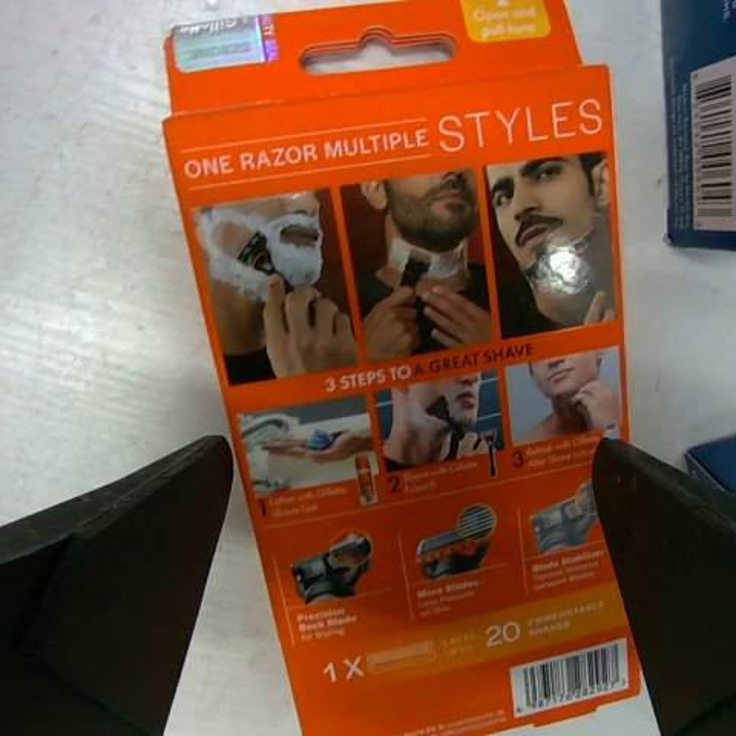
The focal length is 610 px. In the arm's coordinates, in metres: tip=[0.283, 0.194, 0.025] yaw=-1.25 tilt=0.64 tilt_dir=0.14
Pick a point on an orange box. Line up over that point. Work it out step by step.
Orange box: at (400, 384)
Going straight down, the gripper lands at: (400, 442)
Gap right in the image: about -0.001 m
Gap up in the image: about 0.016 m
Image right, in the arm's axes = (cos(yaw), sin(yaw)) = (cos(-1.25), sin(-1.25)) = (0.315, -0.949)
Image up, in the arm's axes = (-sin(yaw), cos(yaw)) = (0.949, 0.315)
Move = gap right * image right + gap up * image up = -0.001 * (0.315, -0.949) + 0.016 * (0.949, 0.315) = (0.015, 0.006) m
New position = tip + move = (0.283, 0.194) + (0.015, 0.006) = (0.298, 0.200) m
Length of the move = sqrt(0.015^2 + 0.006^2) = 0.016 m
Lined up already (within 0.02 m)? 0.016 < 0.02, so yes
